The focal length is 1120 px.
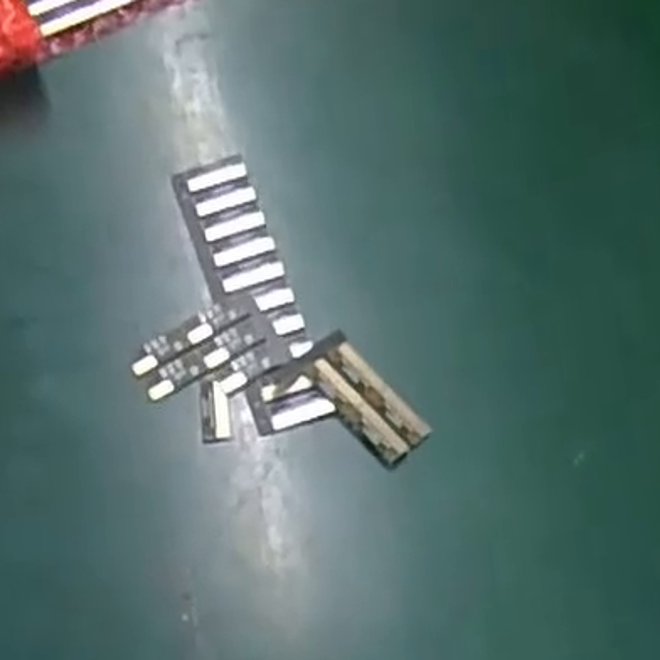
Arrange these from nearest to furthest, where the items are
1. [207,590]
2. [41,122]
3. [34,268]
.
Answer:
[207,590] < [34,268] < [41,122]

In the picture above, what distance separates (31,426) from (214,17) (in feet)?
0.55

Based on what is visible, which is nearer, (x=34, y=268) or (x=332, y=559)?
(x=332, y=559)

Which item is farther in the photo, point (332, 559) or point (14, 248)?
point (14, 248)

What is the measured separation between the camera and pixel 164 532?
0.33 metres

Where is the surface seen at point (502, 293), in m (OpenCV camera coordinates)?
(0.055, -0.011, 0.354)

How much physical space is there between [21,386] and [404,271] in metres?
0.12

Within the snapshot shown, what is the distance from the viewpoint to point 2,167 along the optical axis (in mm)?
385

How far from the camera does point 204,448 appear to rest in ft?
1.11

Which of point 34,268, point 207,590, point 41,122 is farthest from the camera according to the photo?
point 41,122

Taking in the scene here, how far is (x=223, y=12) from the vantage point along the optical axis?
0.42m

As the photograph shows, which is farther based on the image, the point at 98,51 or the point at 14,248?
the point at 98,51

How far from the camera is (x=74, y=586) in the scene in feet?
1.05

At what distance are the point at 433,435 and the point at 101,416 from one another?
101 mm

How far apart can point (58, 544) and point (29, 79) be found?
0.558 ft

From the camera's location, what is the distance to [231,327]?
1.161 ft

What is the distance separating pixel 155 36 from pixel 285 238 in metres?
0.10

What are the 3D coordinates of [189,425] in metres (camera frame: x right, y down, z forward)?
(-0.043, 0.029, 0.342)

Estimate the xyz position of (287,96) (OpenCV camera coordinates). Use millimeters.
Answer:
(-15, -80, 393)

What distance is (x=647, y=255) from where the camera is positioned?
0.36m

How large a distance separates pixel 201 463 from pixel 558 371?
4.43 inches

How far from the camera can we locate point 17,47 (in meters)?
0.38

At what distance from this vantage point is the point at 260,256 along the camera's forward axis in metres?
0.37
